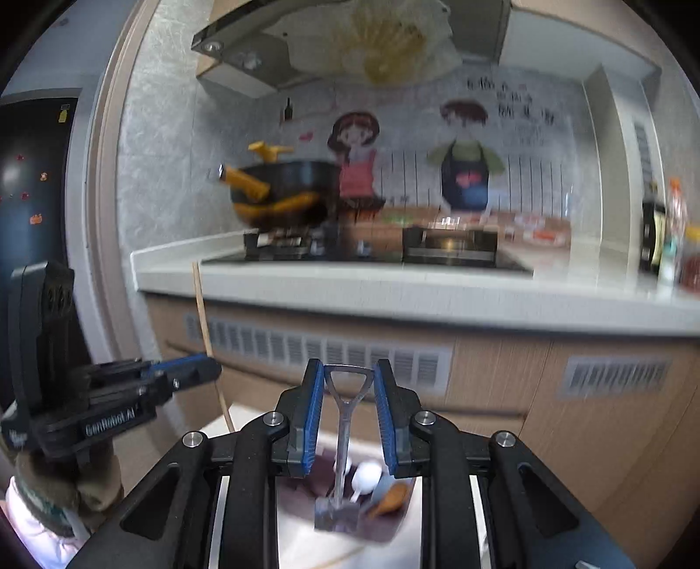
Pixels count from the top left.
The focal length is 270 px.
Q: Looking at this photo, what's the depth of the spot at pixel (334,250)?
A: 60.7 centimetres
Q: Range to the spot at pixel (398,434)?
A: 7.9 centimetres
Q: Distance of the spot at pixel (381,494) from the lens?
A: 27.2 centimetres
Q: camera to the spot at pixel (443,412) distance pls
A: 40.2 centimetres
